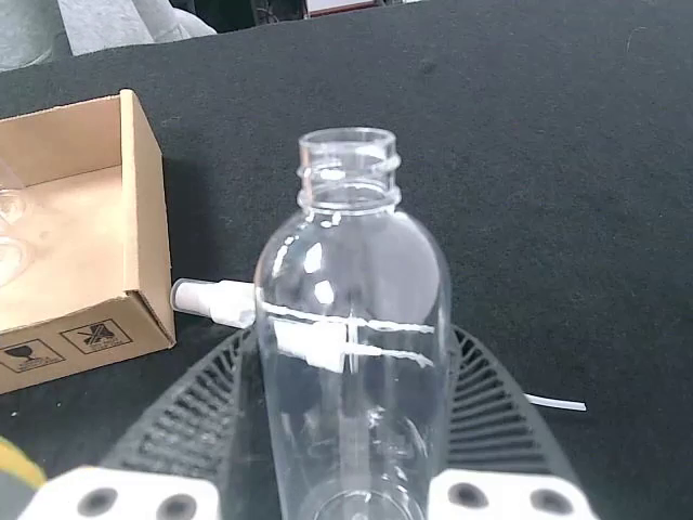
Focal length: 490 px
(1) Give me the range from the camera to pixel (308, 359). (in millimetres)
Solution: That's 126 millimetres.
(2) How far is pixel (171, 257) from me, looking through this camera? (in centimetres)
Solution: The camera is 27 centimetres from pixel (171, 257).
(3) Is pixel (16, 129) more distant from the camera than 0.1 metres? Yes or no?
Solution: yes
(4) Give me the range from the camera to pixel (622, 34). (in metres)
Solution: The camera is 0.33 metres from pixel (622, 34).
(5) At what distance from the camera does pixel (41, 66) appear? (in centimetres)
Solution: 39 centimetres.
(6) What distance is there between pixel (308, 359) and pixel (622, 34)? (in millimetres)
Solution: Just about 338 millimetres.
